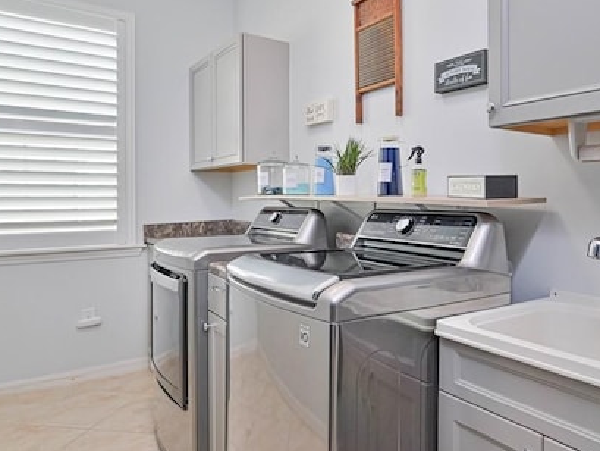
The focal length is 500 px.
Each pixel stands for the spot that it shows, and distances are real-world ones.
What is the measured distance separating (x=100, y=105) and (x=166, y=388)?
1947mm

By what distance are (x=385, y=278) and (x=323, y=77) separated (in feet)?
5.42

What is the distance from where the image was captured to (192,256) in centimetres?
219

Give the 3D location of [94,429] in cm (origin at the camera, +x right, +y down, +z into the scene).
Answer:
(-104, 105, 277)

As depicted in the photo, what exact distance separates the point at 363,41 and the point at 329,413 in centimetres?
174

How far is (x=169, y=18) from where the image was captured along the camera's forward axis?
11.9ft

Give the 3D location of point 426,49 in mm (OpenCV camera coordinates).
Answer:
(531, -740, 2016)

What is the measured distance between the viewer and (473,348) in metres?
1.25

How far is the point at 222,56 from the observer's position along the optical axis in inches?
124

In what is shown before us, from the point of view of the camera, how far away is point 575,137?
4.26 ft

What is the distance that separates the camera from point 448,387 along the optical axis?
133 cm

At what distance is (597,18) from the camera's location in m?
1.08

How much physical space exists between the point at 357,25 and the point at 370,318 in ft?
5.36

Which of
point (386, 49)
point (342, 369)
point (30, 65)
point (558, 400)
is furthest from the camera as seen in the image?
point (30, 65)

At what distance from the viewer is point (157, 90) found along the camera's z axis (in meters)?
3.61

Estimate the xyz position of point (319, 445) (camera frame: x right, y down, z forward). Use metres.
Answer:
(0.06, 0.60, 1.38)

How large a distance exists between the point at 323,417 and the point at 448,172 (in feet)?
3.49

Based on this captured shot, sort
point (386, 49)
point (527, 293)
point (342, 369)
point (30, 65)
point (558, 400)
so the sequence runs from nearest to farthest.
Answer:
1. point (558, 400)
2. point (342, 369)
3. point (527, 293)
4. point (386, 49)
5. point (30, 65)

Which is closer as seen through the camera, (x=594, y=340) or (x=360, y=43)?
(x=594, y=340)

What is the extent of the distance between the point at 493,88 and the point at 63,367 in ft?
10.4

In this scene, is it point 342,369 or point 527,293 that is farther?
point 527,293

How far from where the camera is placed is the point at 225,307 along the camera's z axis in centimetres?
200

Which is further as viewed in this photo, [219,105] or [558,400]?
[219,105]
